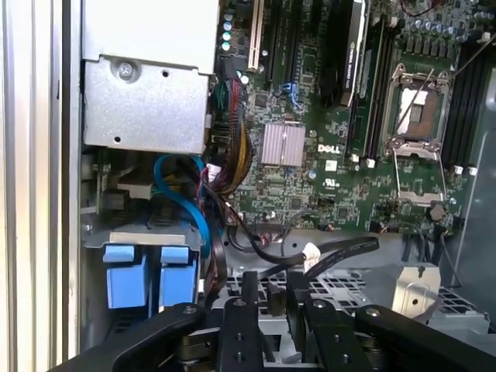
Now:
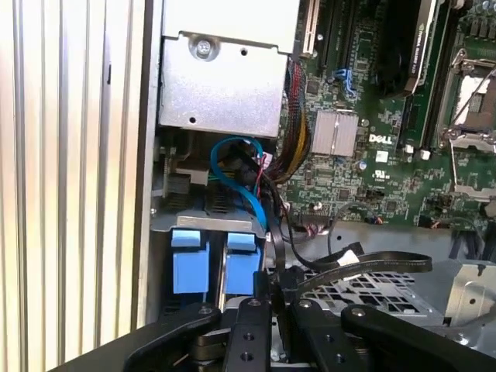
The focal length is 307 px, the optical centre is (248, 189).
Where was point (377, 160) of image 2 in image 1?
[327, 169]
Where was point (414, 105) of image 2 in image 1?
[357, 116]
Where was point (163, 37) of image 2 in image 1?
[83, 60]
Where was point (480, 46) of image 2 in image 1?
[417, 61]
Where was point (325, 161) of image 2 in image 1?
[276, 171]
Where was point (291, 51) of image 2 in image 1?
[211, 72]
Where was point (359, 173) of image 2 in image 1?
[310, 182]
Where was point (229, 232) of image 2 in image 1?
[163, 246]
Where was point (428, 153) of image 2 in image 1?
[373, 161]
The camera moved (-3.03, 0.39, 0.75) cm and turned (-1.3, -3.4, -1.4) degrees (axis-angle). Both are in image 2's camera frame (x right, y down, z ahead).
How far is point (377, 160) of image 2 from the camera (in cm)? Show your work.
In image 1: (327, 169)
Lens distortion: small
With the camera's turn undone = (327, 169) rotated by (1.3, 3.4, 1.4) degrees = (347, 164)
Disparity in x = 347 − 377 = -30 px
Pixels from centre = 347 − 248 = 99 px
Depth = (focal length × move right − pixels from centre × move ahead) / disparity = (307 × (-3.03) − 99 × 0.75) / (-30) = (-930.21 − 74.25) / (-30) = -1004.46 / (-30) = 33.5 cm
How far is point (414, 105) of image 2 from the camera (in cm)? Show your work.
In image 1: (357, 116)
Lens distortion: small
With the camera's turn undone = (357, 116) rotated by (1.3, 3.4, 1.4) degrees = (381, 110)
Disparity in x = 381 − 414 = -33 px
Pixels from centre = 381 − 248 = 133 px
Depth = (focal length × move right − pixels from centre × move ahead) / disparity = (307 × (-3.03) − 133 × 0.75) / (-33) = (-930.21 − 99.75) / (-33) = -1029.96 / (-33) = 31.2 cm
